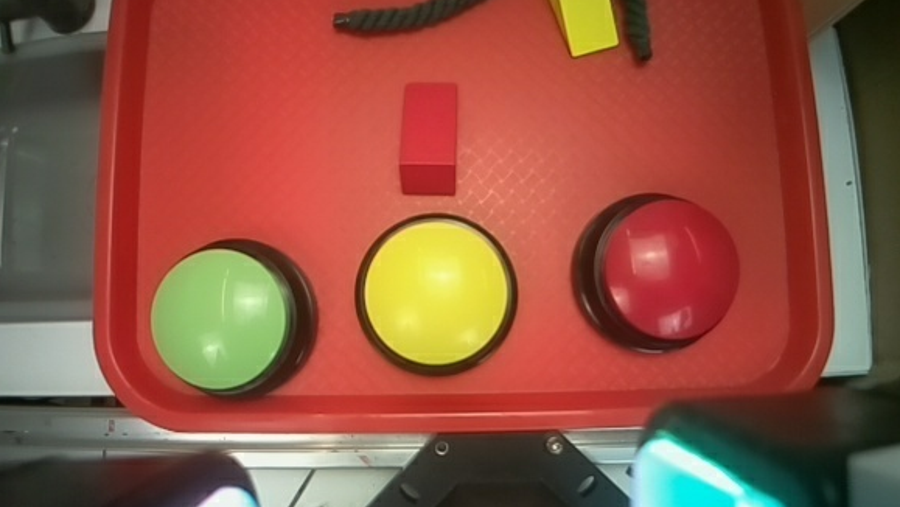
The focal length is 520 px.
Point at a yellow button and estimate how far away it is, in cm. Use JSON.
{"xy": [437, 296], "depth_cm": 25.2}
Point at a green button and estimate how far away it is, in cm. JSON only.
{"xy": [223, 321], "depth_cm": 25.1}
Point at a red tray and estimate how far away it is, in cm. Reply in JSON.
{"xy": [233, 104], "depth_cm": 29.0}
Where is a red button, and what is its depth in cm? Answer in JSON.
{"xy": [659, 269], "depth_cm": 25.5}
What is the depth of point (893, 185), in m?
0.280
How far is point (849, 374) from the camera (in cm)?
29.5
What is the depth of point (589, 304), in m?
0.275
